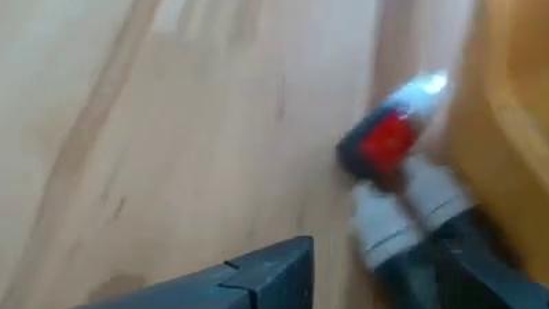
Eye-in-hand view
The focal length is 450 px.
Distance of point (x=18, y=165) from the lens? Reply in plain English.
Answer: The depth is 15.6 cm.
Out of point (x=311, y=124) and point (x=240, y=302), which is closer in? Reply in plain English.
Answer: Should be point (x=240, y=302).
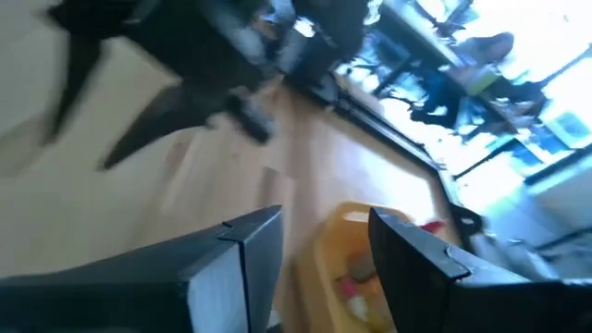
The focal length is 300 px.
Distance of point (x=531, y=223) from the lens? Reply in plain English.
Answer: The depth is 377.3 cm.
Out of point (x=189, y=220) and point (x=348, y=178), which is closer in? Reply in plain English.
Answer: Should be point (x=189, y=220).
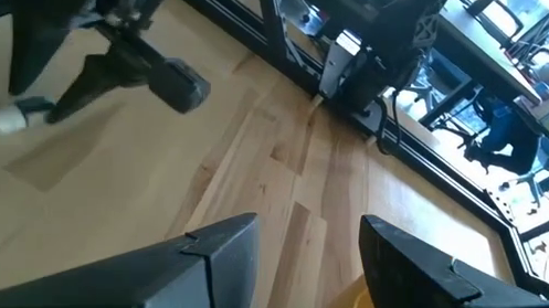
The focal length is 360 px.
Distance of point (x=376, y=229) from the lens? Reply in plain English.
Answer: The depth is 9.1 cm.
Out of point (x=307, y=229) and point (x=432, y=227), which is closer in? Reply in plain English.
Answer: Should be point (x=307, y=229).
